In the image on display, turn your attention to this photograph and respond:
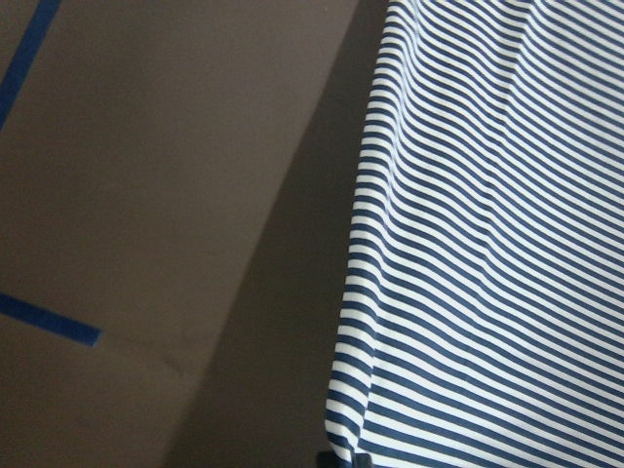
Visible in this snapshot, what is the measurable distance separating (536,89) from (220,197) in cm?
19.4

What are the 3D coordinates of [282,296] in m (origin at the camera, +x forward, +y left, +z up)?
(0.245, 0.016, -0.033)

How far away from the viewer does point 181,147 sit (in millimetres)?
243

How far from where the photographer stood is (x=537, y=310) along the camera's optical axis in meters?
0.247

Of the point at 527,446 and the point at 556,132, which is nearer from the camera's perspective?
the point at 527,446

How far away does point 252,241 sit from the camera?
24.5cm

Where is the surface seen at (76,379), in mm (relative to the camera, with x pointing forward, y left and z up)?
(235, 123, -74)

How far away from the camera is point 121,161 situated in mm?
241

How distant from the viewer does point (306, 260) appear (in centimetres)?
24.6

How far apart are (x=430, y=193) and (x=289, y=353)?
0.113 m

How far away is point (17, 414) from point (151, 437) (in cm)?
6.9

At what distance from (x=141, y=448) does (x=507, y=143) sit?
0.259m

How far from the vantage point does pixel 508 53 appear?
0.863 ft

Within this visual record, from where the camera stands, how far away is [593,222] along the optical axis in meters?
0.262

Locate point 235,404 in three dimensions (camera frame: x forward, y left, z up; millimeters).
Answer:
(242, 41, -89)

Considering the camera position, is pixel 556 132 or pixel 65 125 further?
pixel 556 132

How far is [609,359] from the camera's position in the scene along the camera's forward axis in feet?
0.812

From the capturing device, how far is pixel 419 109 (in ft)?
0.795

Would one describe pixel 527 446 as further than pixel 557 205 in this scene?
No

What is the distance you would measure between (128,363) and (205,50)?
0.172 metres

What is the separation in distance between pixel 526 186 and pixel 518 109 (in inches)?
1.78
